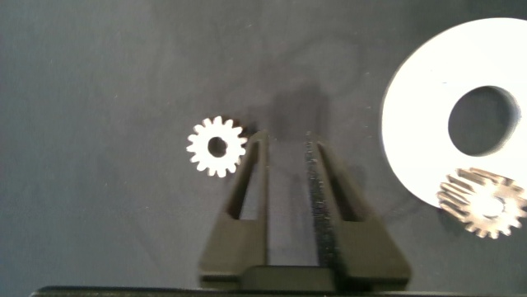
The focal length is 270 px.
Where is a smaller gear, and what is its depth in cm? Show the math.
Position in the image: (216, 131)
Endpoints: (203, 170), (230, 119)
Span in pixels = √((230 − 203)² + (170 − 119)²) = 58 px
True span ≈ 4.5 cm
Distance = focal length × true span / span in pixels = 270 × 4.5 / 58 = 20.9 cm
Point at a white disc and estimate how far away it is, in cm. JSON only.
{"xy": [473, 58], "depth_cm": 18.7}
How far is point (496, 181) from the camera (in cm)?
17.6
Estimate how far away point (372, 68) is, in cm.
19.8
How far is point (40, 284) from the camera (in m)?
0.248
